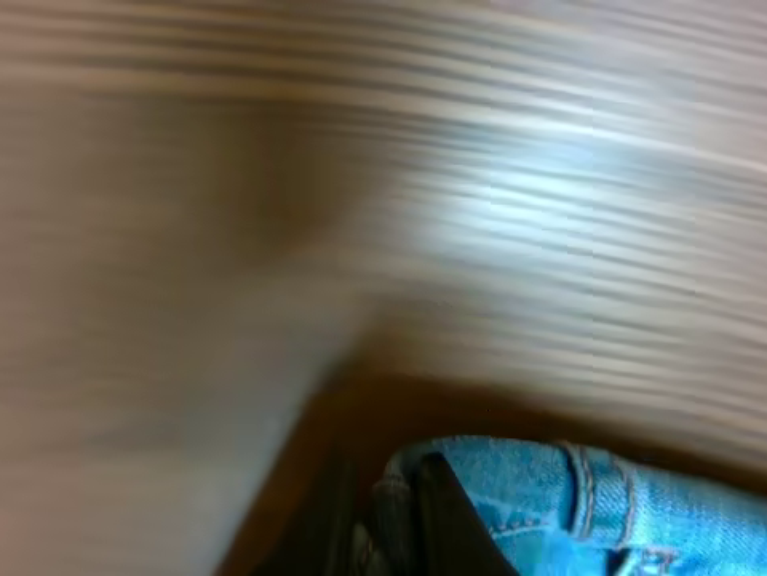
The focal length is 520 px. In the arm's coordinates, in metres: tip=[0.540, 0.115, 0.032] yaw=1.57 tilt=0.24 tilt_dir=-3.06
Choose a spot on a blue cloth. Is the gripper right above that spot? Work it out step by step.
Blue cloth: pixel (585, 512)
Where the gripper would land: (389, 387)
Offset right in the image ≈ 0.044 m
Offset up in the image ≈ -0.018 m
Image right, in the arm's axes = (cos(yaw), sin(yaw)) = (cos(1.57), sin(1.57)) = (0.001, 1.000)
Image up, in the arm's axes = (-sin(yaw), cos(yaw)) = (-1.000, 0.001)
Move = offset right * image right + offset up * image up = 0.044 * (0.001, 1.000) + (-0.018) * (-1.000, 0.001) = (0.018, 0.044) m
Goal = tip + move = (0.540, 0.115) + (0.018, 0.044) = (0.558, 0.159) m
Distance to move = sqrt(0.018^2 + 0.044^2) = 0.048 m
Lined up (within 0.02 m)? 0.048 >= 0.02, so no
